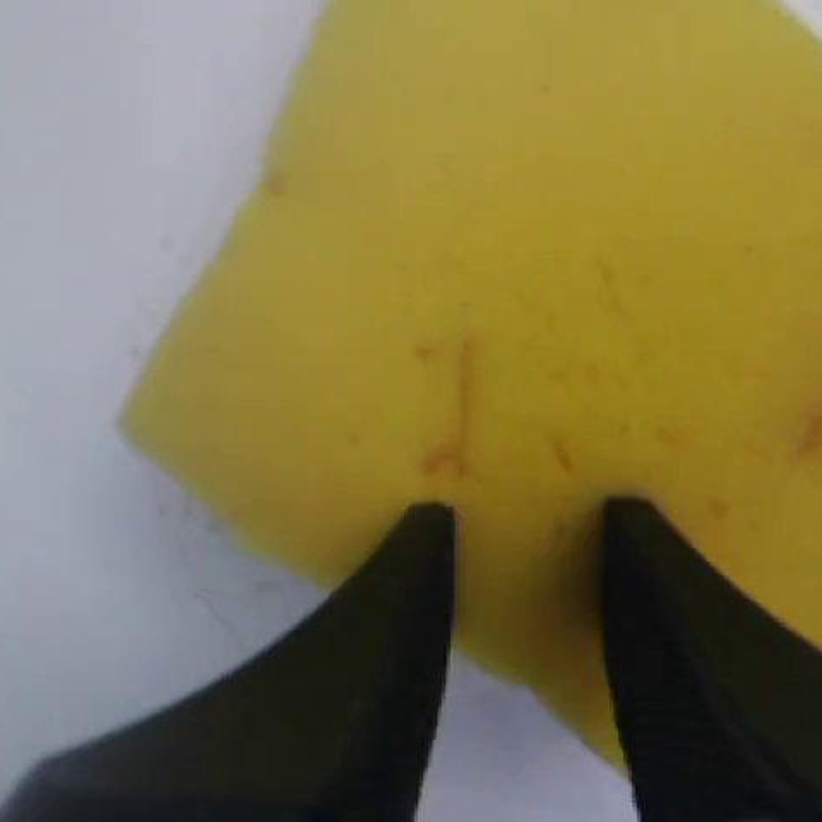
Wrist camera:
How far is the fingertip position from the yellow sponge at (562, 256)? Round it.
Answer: 5 cm from the fingertips.
